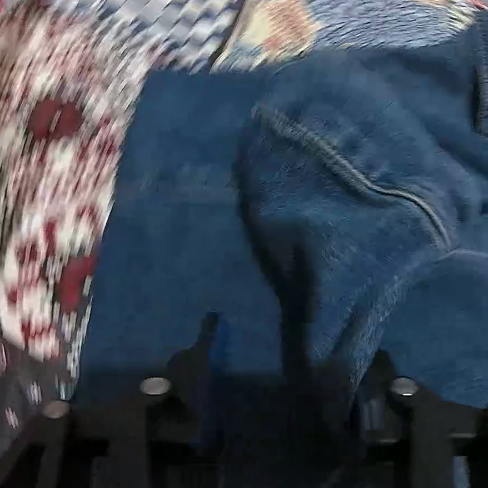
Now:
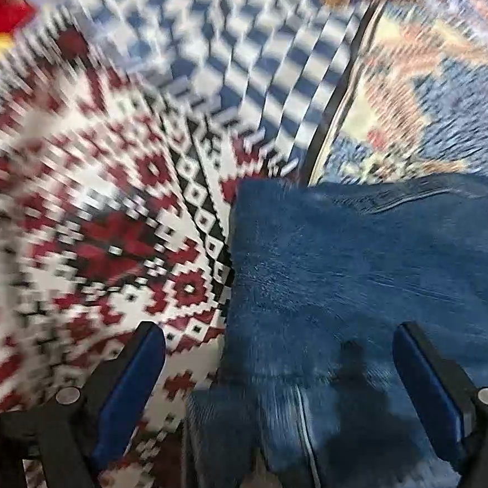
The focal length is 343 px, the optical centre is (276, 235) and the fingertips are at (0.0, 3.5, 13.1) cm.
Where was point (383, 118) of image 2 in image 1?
[277, 29]
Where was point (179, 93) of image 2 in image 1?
[107, 27]
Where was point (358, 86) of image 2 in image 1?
[254, 9]
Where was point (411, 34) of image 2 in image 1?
out of view
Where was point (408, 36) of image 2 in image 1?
out of view
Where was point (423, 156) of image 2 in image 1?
[315, 50]
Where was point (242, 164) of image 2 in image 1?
[150, 67]
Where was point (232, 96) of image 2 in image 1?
[145, 25]
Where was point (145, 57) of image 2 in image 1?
[84, 8]
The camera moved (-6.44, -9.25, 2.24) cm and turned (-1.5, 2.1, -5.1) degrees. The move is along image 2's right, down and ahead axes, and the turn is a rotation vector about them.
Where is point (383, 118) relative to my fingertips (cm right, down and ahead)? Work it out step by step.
In image 1: (277, 29)
Lens distortion: too large to triangulate
Depth by eye ≈ 21.2 cm
Right of the camera ≈ 7.2 cm
Down from the camera ≈ -7.8 cm
From the fingertips = (right, down, depth) - fingertips = (7.2, -7.8, 21.2) - (0.0, 3.5, 13.1) = (7.2, -11.3, 8.1) cm
Is that point where the fingertips would close? no
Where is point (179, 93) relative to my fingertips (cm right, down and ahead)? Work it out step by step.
In image 1: (107, 27)
Lens distortion: too large to triangulate
Depth by eye ≈ 15.8 cm
Right of the camera ≈ -4.9 cm
Down from the camera ≈ -7.2 cm
From the fingertips = (right, down, depth) - fingertips = (-4.9, -7.2, 15.8) - (0.0, 3.5, 13.1) = (-4.9, -10.7, 2.7) cm
Is that point where the fingertips would close? no
